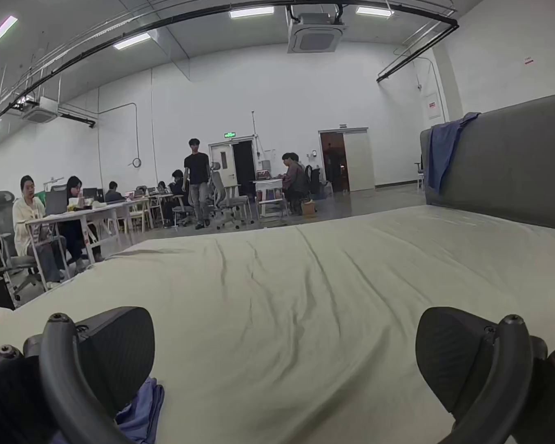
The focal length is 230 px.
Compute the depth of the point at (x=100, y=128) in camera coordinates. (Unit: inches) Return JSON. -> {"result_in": 257.1}
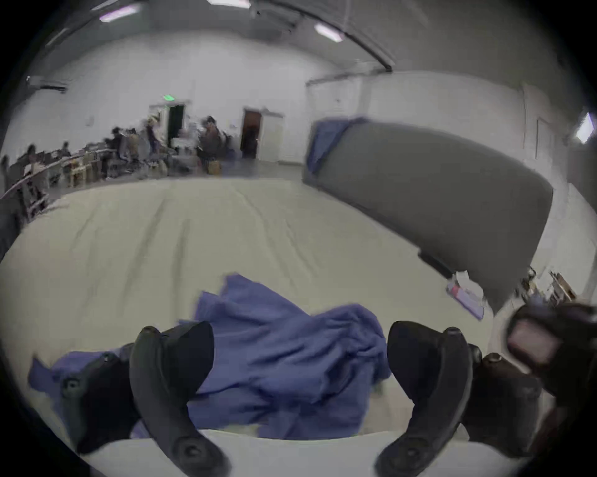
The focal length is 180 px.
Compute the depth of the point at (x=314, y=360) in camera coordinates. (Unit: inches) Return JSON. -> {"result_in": 5.3}
